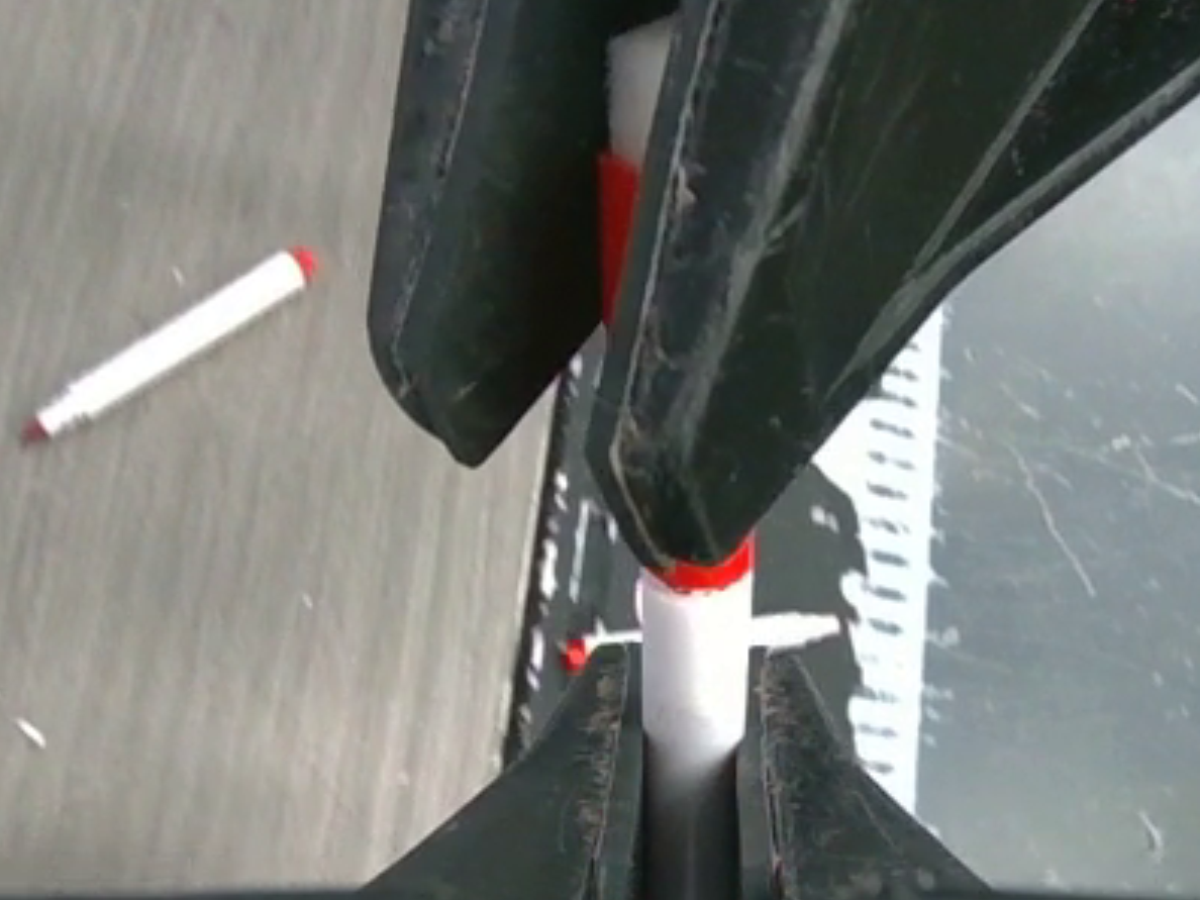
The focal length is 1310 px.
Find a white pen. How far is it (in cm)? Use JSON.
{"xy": [240, 304], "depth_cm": 34.5}
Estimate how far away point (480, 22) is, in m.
0.073
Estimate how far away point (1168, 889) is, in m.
0.437
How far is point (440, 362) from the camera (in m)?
0.078
